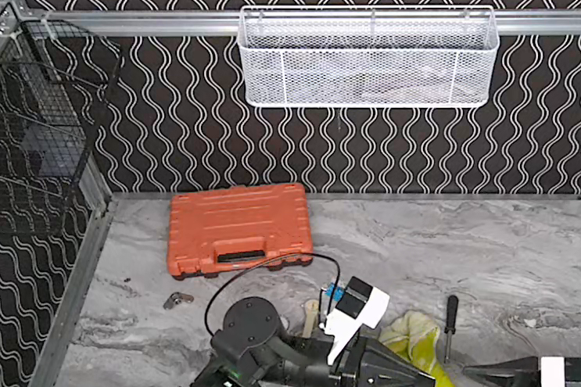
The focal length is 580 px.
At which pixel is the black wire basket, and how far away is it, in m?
(12, 151), 0.960 m
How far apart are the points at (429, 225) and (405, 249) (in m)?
0.08
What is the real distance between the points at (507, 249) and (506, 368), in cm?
56.8
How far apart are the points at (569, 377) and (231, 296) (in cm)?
68.4
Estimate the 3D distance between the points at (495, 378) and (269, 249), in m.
0.55
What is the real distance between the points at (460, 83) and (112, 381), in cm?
74.5
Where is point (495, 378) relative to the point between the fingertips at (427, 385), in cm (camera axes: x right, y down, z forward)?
7.8, -0.4, 1.7
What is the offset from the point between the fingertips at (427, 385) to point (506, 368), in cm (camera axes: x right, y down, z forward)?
8.2, -2.0, -1.4
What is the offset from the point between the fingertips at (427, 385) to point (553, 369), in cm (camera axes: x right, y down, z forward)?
10.5, -3.5, -9.3
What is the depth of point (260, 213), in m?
1.15
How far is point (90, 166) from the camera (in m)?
1.18
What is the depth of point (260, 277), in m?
1.11
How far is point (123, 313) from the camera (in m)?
1.05
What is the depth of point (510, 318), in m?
1.05
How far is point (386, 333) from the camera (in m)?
1.01
